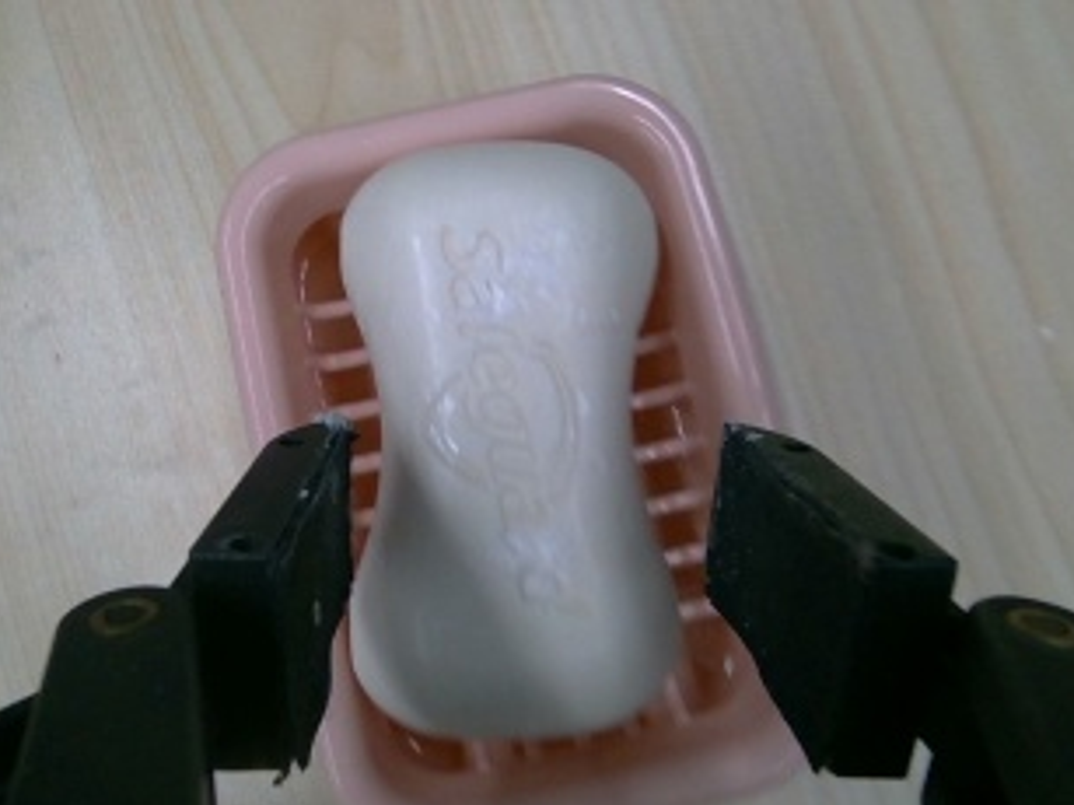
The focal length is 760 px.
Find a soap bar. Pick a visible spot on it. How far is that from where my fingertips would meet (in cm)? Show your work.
Where the fingertips would meet: pixel (517, 463), depth ≈ 11.2 cm
Soap bar: pixel (512, 603), depth ≈ 10.5 cm
Ahead = object depth - fingertip depth = 10.5 - 11.2 = -0.7 cm
Right of the fingertips ≈ -0.1 cm
Down from the fingertips ≈ 1.9 cm
Total distance = √(ahead² + right² + down²) = √((-0.7)² + (-0.1)² + 1.9²) = 2.0 cm
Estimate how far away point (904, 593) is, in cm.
6.7
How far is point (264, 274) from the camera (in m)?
0.127
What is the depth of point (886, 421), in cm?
15.6
